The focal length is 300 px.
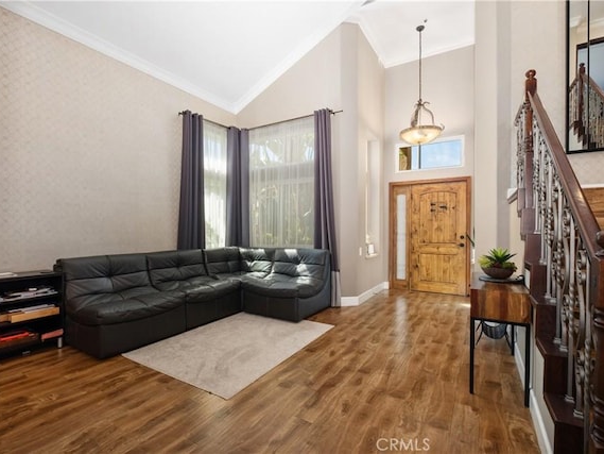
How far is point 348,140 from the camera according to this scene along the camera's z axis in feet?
15.2

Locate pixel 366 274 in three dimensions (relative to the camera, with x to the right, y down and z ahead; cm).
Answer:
(111, 82, 510)

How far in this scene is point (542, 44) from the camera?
2.97 meters

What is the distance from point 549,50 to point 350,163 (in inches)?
99.1

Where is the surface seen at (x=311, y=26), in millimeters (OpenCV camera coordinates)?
(146, -3124, 4588)

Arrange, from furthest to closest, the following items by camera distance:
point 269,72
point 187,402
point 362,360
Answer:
point 269,72, point 362,360, point 187,402

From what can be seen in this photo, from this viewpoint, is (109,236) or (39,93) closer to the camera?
(39,93)

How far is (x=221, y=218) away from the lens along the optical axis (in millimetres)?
5312

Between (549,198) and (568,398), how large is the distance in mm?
1017

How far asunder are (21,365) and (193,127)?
361 centimetres

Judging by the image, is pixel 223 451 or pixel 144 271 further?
pixel 144 271

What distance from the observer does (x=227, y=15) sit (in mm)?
4011

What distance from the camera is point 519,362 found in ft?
8.22

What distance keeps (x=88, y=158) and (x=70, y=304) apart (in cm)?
176

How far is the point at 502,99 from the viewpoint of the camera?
3238 millimetres

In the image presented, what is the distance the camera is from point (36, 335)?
287 cm

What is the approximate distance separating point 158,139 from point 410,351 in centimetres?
434

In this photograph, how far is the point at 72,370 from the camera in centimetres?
254

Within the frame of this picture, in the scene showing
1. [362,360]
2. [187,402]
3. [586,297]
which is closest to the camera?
[586,297]

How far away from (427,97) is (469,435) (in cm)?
545

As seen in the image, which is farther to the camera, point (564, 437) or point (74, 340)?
point (74, 340)

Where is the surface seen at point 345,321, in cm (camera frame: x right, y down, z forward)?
(57, 123, 387)

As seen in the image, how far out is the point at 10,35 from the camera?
3.00 metres
